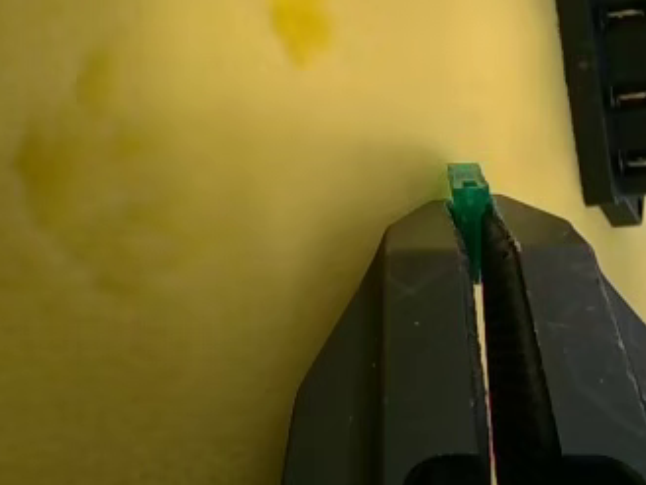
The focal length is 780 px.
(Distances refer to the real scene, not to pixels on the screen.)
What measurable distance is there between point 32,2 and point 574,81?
0.130 m

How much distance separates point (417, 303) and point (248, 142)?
2.2cm

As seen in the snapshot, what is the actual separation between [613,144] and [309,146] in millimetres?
105

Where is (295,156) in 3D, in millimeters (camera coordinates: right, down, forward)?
(-3, -9, 80)

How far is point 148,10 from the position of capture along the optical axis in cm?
6.5

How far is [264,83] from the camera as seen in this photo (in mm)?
77

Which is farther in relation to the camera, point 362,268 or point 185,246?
point 362,268

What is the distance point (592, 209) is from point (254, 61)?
0.121 meters

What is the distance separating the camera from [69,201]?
0.202 feet

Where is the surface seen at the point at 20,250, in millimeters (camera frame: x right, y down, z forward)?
(-22, 0, 59)

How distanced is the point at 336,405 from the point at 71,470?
21mm

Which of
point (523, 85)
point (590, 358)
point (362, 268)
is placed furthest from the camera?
point (523, 85)

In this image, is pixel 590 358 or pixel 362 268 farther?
pixel 362 268

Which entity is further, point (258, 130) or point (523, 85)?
point (523, 85)

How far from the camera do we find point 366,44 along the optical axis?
3.60 inches

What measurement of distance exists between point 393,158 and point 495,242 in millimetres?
17

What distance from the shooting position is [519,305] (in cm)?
7.2

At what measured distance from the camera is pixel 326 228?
0.276 ft

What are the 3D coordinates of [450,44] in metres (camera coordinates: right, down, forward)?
(0.019, -0.029, 0.110)

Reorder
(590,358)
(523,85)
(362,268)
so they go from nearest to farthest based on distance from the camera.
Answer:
(590,358) → (362,268) → (523,85)

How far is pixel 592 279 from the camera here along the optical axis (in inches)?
2.82

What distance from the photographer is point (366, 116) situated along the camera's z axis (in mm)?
91

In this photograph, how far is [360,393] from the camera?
6.9 cm
